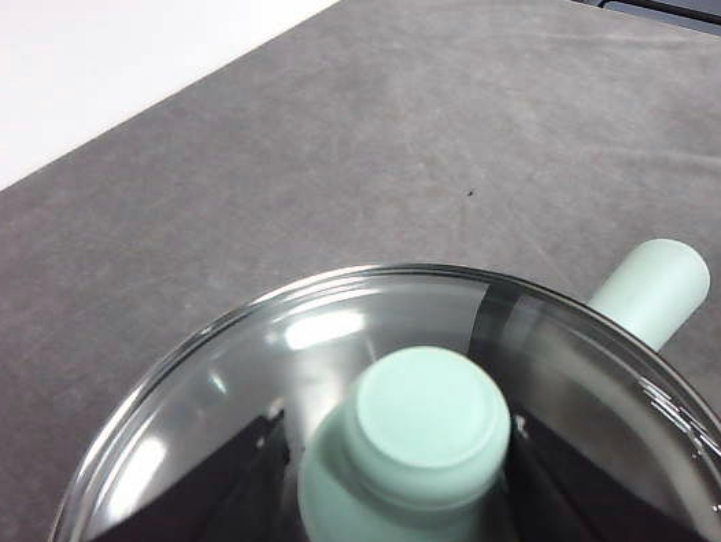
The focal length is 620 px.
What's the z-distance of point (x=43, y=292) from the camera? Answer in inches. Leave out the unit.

15

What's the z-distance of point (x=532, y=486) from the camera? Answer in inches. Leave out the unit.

4

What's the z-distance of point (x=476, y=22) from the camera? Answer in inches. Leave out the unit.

26

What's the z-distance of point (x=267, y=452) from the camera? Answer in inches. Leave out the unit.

4

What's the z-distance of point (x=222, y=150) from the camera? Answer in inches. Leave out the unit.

20

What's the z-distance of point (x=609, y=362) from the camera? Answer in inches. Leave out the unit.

7

